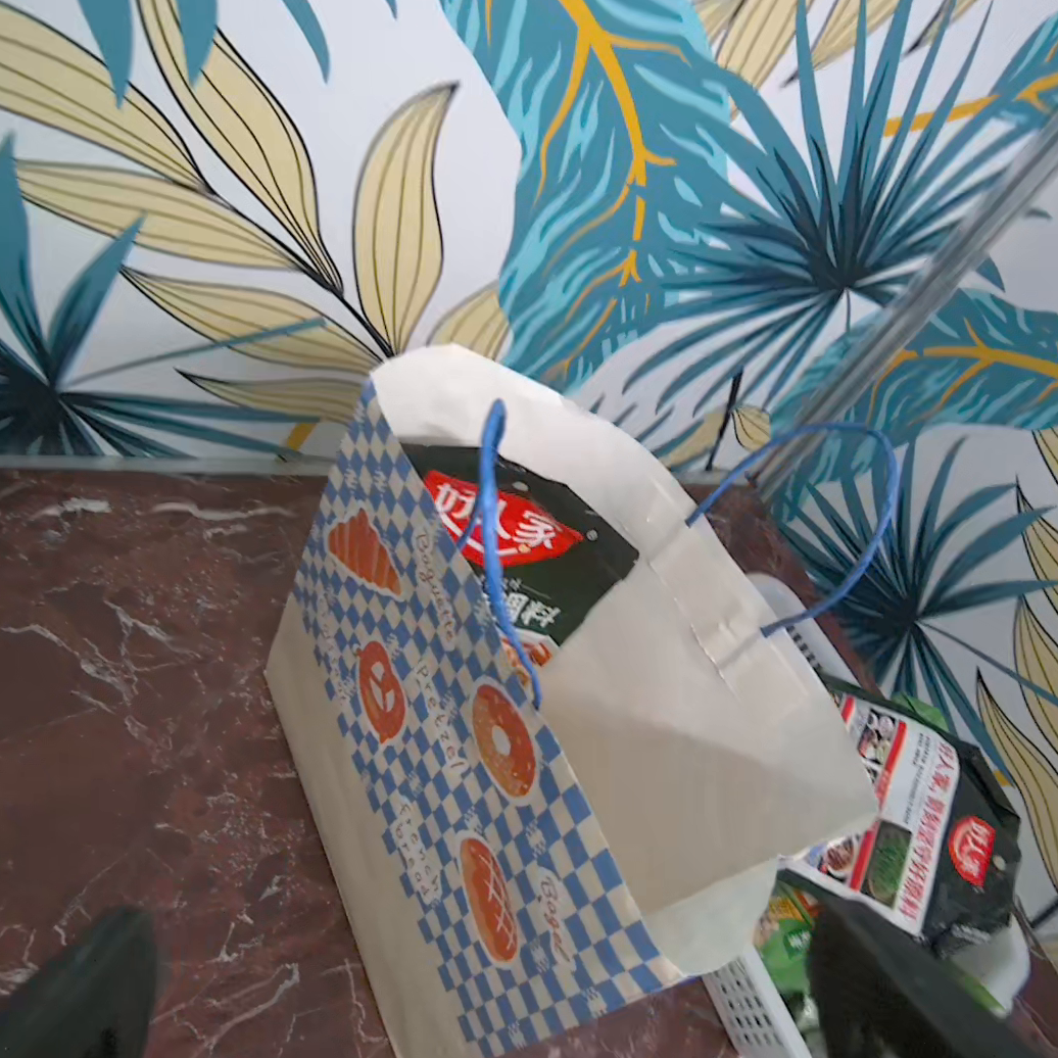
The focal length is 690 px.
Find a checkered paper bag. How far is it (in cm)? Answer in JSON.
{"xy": [555, 848], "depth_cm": 26.9}
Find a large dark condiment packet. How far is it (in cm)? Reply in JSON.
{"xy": [568, 555], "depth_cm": 42.4}
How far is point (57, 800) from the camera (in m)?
0.437
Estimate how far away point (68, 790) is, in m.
0.442
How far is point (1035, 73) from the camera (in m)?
0.643
